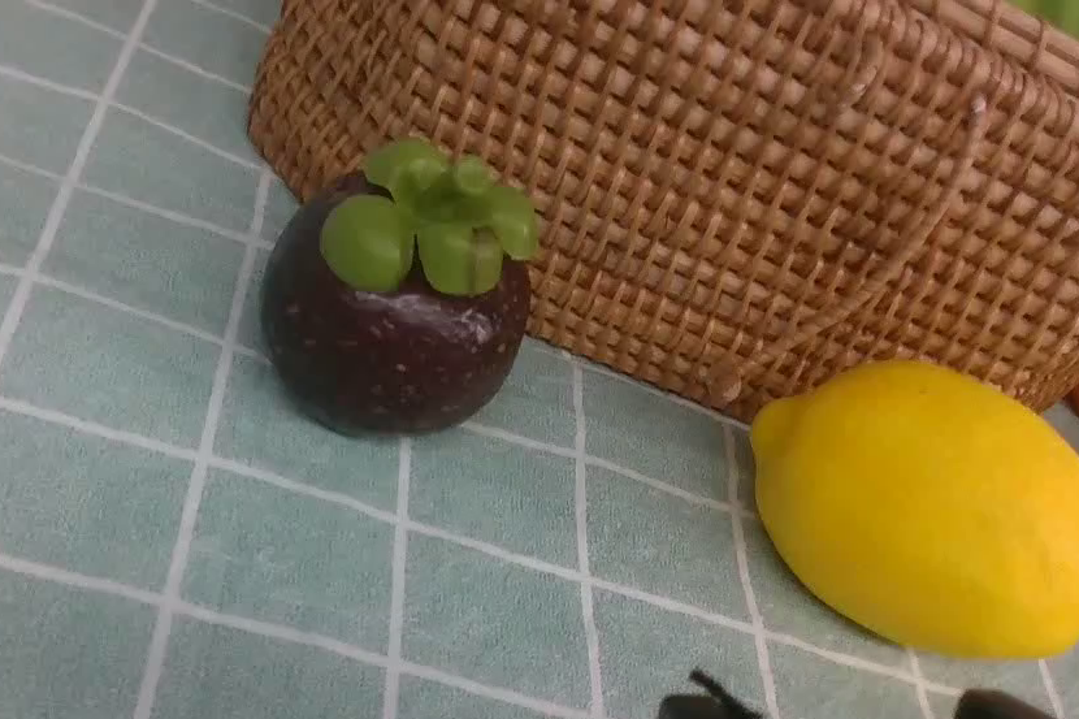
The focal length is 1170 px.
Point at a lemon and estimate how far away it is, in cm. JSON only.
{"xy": [936, 509], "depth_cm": 27.0}
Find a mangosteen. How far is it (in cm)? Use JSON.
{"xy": [398, 304], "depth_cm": 25.1}
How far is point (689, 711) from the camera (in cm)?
10.8
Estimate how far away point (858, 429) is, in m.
0.280
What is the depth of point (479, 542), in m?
0.281
